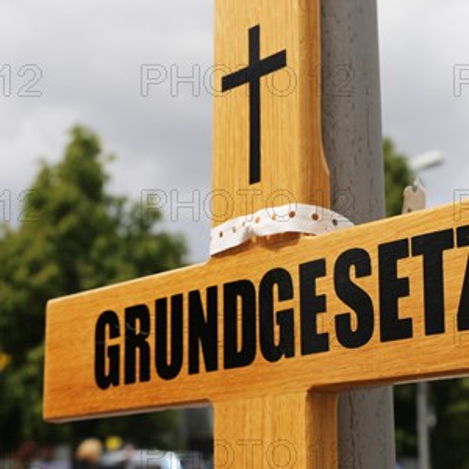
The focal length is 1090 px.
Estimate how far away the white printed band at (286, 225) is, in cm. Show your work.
Endpoints: (209, 250), (352, 222)
Real span ≈ 25.1 cm
Span in pixels = sqrt((352 - 209)^2 + (250 - 222)^2) = 146 px
Depth = focal length * real span / span in pixels = 1090 * 25.1 / 146 = 187.4 cm
